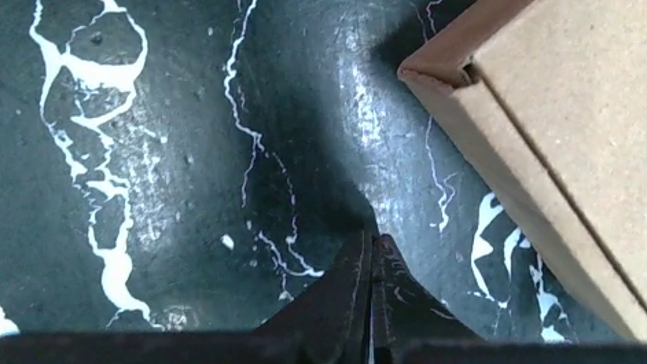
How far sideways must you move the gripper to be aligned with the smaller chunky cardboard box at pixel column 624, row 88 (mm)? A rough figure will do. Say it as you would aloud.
Fifty-one millimetres right

